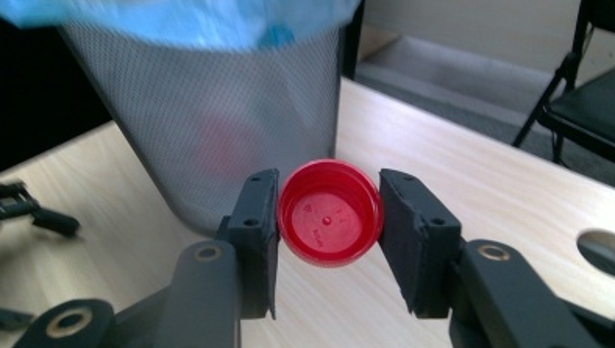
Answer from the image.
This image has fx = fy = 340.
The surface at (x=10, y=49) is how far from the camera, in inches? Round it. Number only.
34
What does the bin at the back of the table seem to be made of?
It seems to be made of metal mesh.
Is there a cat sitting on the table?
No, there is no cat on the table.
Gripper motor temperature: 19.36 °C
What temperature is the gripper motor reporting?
The gripper motor is reporting 19.36 °C.
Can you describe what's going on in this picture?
A dark two-fingered gripper is holding a round red plastic cap above a light wood-look table. Behind it stands a grey mesh bin lined with a blue bag, and part of a black chair is visible on the right.
